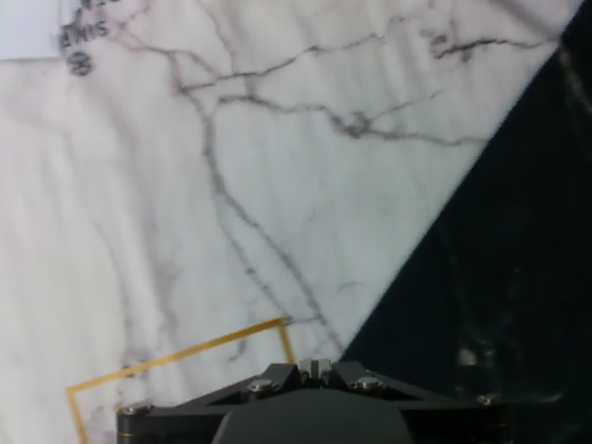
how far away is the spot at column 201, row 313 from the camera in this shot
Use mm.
Maybe 423 millimetres.
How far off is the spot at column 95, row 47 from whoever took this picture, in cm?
The depth is 41.8 centimetres.
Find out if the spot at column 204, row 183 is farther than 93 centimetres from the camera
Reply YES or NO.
NO
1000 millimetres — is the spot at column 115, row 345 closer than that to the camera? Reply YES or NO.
YES
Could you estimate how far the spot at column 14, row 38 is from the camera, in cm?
Roughly 42.1 centimetres from the viewpoint.
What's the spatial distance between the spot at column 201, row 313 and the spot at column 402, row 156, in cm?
~19.0 centimetres
